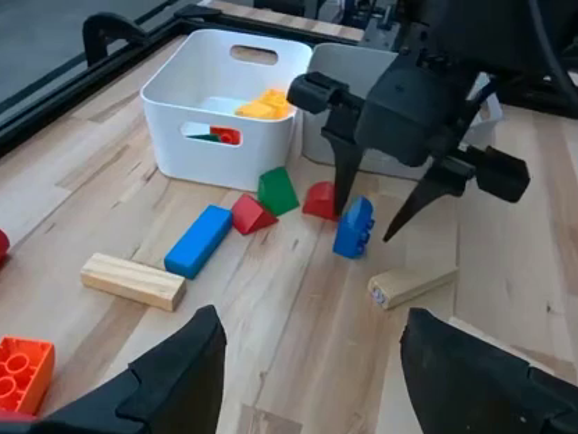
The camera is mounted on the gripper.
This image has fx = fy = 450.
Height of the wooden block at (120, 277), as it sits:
1.7 centimetres.
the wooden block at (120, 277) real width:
2.7 centimetres.
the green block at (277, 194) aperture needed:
3.4 centimetres.
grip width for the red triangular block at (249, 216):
3.2 centimetres.
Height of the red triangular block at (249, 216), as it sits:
1.9 centimetres.
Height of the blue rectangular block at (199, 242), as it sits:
1.6 centimetres.
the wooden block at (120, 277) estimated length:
7.9 centimetres.
